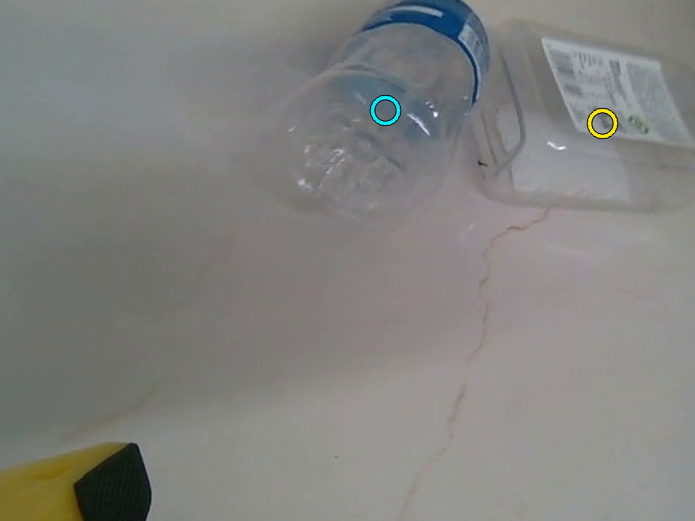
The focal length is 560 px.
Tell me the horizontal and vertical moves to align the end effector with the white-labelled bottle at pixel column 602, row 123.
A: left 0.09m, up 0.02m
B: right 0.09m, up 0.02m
B
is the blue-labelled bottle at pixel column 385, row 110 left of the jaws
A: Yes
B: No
A
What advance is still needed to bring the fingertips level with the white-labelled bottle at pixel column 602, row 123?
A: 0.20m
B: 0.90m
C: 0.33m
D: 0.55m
A
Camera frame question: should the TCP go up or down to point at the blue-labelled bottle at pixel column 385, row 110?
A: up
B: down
A
